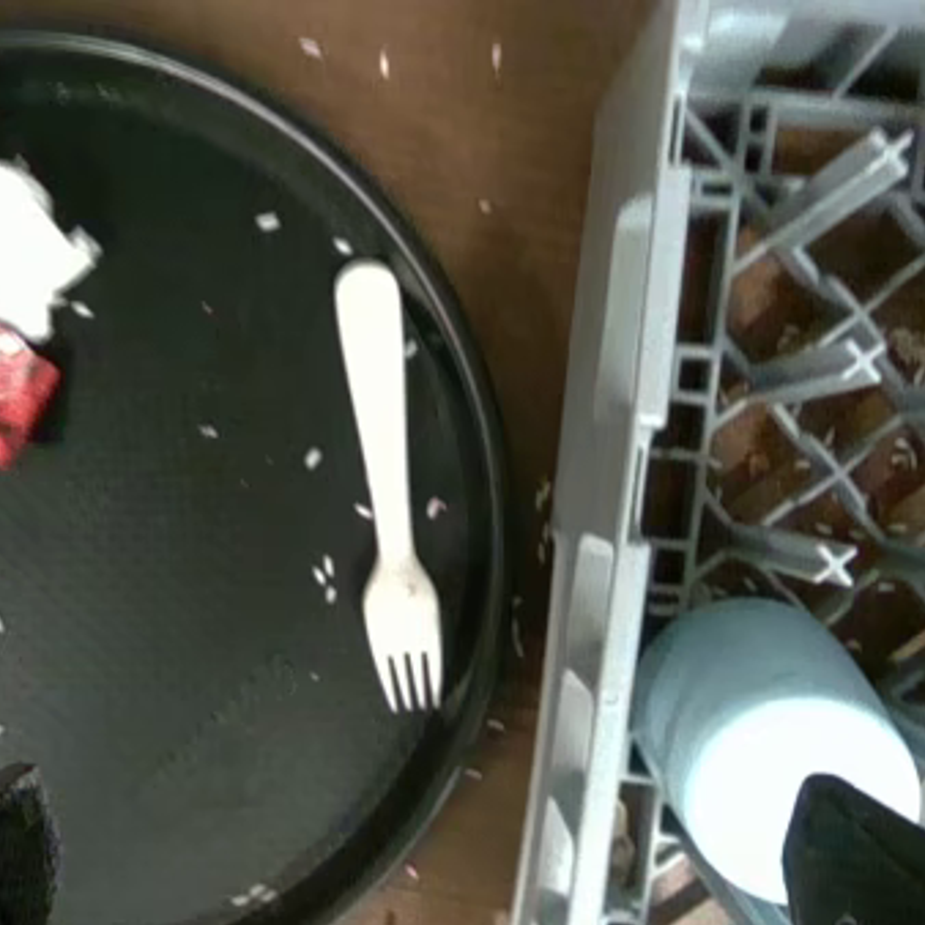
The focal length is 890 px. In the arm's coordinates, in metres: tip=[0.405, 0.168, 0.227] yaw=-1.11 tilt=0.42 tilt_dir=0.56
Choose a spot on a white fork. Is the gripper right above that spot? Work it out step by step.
White fork: pixel (400, 606)
Where the gripper would land: (439, 580)
Gap right in the image ~ -0.013 m
Gap up in the image ~ -0.008 m
Image right, in the arm's axes = (cos(yaw), sin(yaw)) = (cos(-1.11), sin(-1.11)) = (0.445, -0.896)
Image up, in the arm's axes = (-sin(yaw), cos(yaw)) = (0.896, 0.445)
Move = gap right * image right + gap up * image up = -0.013 * (0.445, -0.896) + (-0.008) * (0.896, 0.445) = (-0.013, 0.008) m
New position = tip + move = (0.405, 0.168) + (-0.013, 0.008) = (0.392, 0.176) m
Length of the move = sqrt((-0.013)**2 + 0.008**2) = 0.015 m
Lined up (within 0.02 m)? 0.015 < 0.02, so yes
